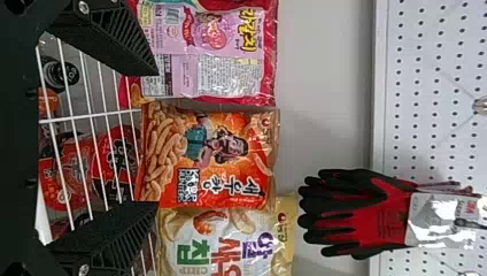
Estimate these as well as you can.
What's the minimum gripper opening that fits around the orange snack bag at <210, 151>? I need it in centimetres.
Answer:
Looks like 14.4 centimetres.
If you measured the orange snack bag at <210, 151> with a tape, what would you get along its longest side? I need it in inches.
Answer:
Best guess, 7.9 inches.
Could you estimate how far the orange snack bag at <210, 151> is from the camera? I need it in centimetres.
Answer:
37.3 centimetres from the camera.
